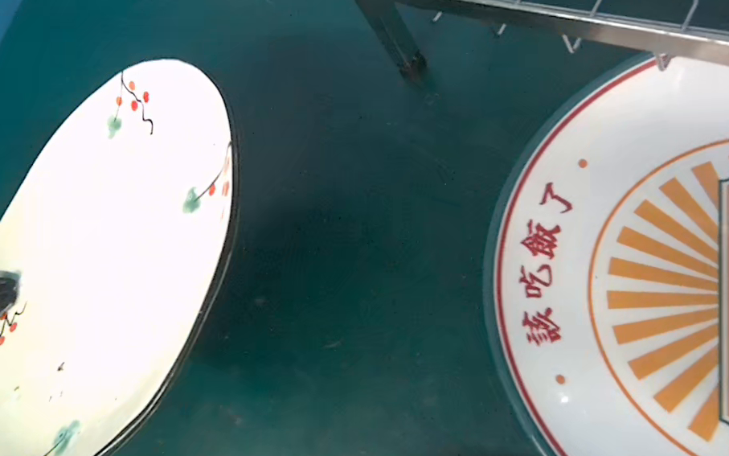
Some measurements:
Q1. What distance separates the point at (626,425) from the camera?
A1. Around 225 mm.

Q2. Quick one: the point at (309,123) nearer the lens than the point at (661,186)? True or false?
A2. False.

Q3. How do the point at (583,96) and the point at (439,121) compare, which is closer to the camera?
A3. The point at (583,96).

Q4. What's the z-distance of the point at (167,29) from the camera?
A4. Around 451 mm.

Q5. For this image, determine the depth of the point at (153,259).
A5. Around 252 mm.

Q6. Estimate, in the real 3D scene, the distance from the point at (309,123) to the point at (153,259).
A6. Around 136 mm.

